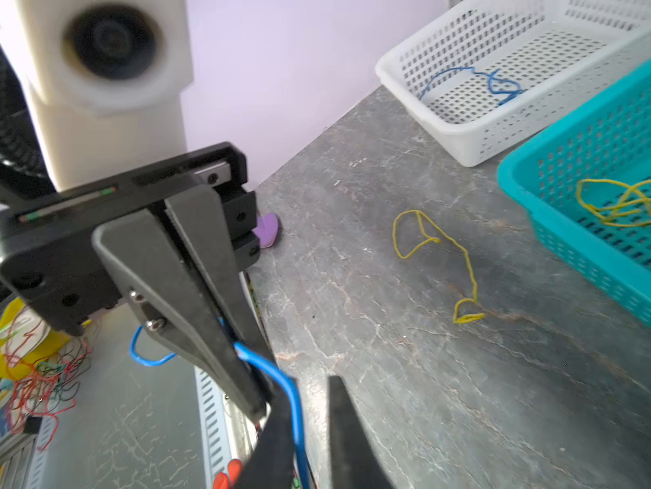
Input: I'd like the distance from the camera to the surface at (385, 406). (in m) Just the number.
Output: 0.311
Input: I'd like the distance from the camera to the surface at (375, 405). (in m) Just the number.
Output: 0.316
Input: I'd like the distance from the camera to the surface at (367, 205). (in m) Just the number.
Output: 0.466
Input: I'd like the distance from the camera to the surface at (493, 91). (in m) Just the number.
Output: 0.465
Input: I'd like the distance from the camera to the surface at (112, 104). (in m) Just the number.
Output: 0.070
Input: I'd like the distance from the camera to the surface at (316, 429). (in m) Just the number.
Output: 0.328
